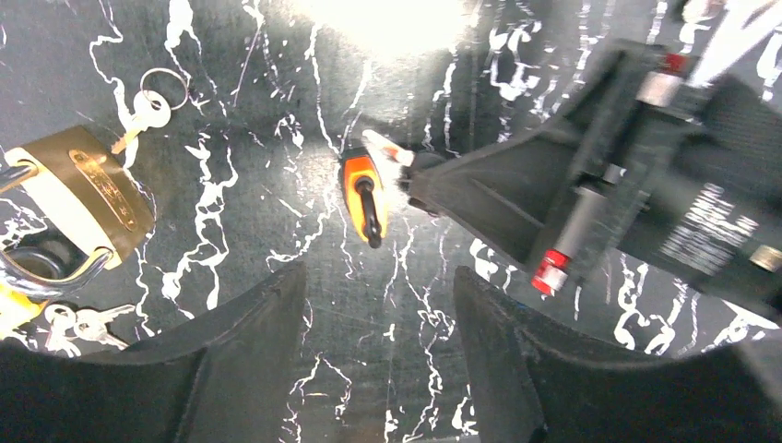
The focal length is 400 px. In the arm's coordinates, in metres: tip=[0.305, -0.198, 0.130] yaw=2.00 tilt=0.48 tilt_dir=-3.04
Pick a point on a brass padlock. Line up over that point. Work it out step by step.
Brass padlock: pixel (74, 180)
Where the gripper would land: (358, 208)
Offset right in the image ~ -0.134 m
Offset up in the image ~ 0.020 m
Image right, in the arm's axes = (cos(yaw), sin(yaw)) = (cos(2.00), sin(2.00)) = (-0.416, 0.909)
Image up, in the arm's axes = (-sin(yaw), cos(yaw)) = (-0.909, -0.416)
Move = offset right * image right + offset up * image up = -0.134 * (-0.416, 0.909) + 0.020 * (-0.909, -0.416) = (0.038, -0.130) m
Target = tip + move = (0.305, -0.198) + (0.038, -0.130) = (0.343, -0.328) m
Distance to move = sqrt(0.038**2 + (-0.130)**2) = 0.135 m
Lined up already (within 0.02 m)? 0.135 >= 0.02, so no
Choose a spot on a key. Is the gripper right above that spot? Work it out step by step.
Key: pixel (150, 117)
Where the gripper would land: (358, 208)
Offset right in the image ~ -0.108 m
Offset up in the image ~ 0.042 m
Image right, in the arm's axes = (cos(yaw), sin(yaw)) = (cos(2.00), sin(2.00)) = (-0.416, 0.909)
Image up, in the arm's axes = (-sin(yaw), cos(yaw)) = (-0.909, -0.416)
Move = offset right * image right + offset up * image up = -0.108 * (-0.416, 0.909) + 0.042 * (-0.909, -0.416) = (0.007, -0.116) m
Target = tip + move = (0.305, -0.198) + (0.007, -0.116) = (0.312, -0.314) m
Distance to move = sqrt(0.007**2 + (-0.116)**2) = 0.116 m
Lined up (within 0.02 m)? 0.116 >= 0.02, so no
